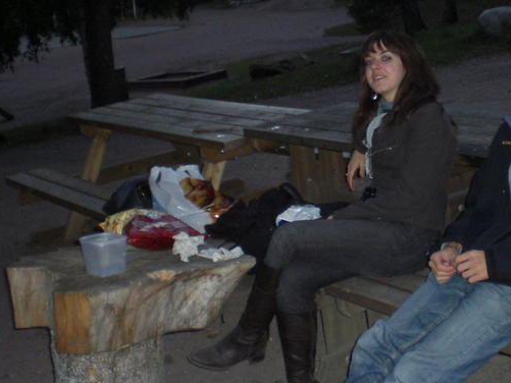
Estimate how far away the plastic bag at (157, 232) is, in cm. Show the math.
Opposite edges: (130, 219), (200, 234)
Real span ≈ 27.6 cm
Span in pixels = sqrt((200 - 130)^2 + (234 - 219)^2) = 72 px
Focal length ≈ 890 px
Depth = focal length * real span / span in pixels = 890 * 27.6 / 72 = 341.2 cm
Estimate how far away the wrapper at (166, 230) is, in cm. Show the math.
Opposite edges: (130, 218), (200, 233)
Real span ≈ 27.5 cm
Span in pixels = sqrt((200 - 130)^2 + (233 - 218)^2) = 72 px
Depth = focal length * real span / span in pixels = 890 * 27.5 / 72 = 339.9 cm
